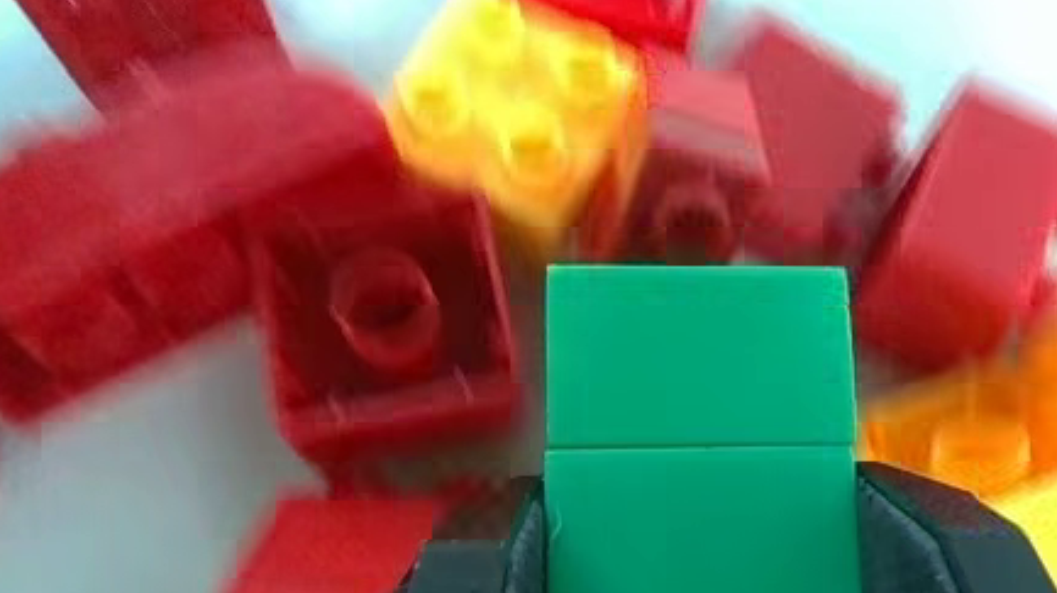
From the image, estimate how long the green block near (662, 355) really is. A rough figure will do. About 3 cm
